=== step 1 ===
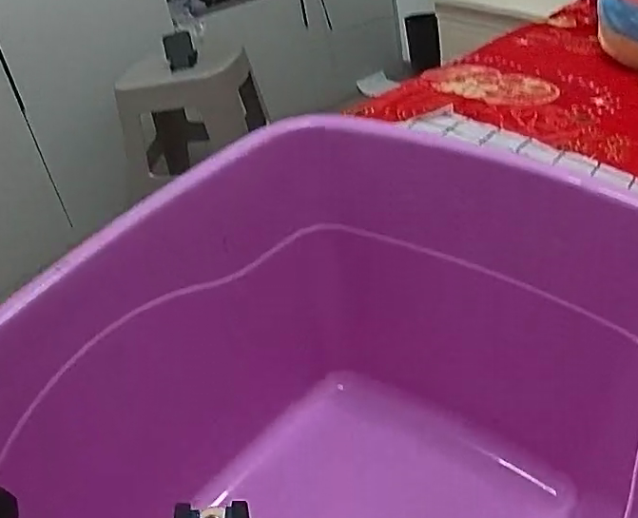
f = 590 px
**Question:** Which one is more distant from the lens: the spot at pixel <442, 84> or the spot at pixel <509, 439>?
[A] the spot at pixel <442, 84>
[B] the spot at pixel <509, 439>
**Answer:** A

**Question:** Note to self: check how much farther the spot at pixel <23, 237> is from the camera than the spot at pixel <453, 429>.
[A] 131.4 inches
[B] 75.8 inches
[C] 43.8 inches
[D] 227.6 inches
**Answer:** C

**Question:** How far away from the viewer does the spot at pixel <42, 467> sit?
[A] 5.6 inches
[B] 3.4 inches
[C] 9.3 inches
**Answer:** C

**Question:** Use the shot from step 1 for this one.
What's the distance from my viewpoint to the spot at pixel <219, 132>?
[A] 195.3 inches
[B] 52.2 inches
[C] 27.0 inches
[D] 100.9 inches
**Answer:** B

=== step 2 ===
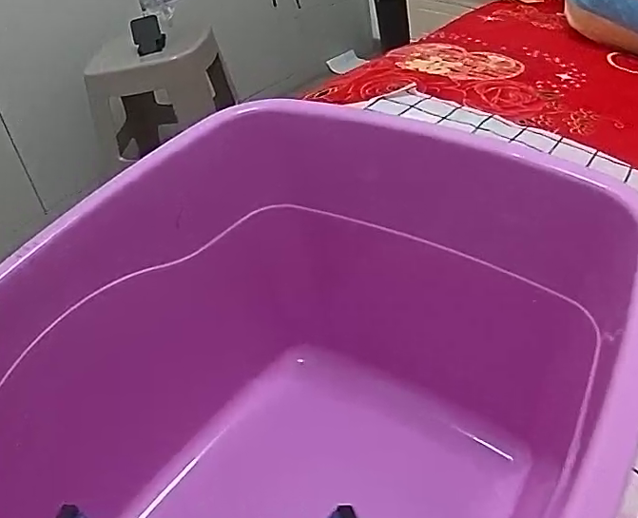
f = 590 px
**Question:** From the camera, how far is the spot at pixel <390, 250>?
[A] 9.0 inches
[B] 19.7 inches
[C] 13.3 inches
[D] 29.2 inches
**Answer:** C

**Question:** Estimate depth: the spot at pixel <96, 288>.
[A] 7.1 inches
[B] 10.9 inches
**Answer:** B

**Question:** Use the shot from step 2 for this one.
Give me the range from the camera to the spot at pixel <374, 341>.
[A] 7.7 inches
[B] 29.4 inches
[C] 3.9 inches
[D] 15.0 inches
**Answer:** D

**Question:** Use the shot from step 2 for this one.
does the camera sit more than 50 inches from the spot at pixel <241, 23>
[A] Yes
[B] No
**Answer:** A

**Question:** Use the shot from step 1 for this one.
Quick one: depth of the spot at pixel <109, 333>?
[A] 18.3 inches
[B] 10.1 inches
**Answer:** B

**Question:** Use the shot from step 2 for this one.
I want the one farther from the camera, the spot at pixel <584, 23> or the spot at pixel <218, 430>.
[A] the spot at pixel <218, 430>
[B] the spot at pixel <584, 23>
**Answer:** B

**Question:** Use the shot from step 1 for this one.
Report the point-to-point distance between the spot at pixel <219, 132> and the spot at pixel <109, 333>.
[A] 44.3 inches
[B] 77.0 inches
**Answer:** A

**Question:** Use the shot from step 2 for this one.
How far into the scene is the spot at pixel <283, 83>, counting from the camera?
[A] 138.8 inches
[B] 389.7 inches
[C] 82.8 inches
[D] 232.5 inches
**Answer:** C

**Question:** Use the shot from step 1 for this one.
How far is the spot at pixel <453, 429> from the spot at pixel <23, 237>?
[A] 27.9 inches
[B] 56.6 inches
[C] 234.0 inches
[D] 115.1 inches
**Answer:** B

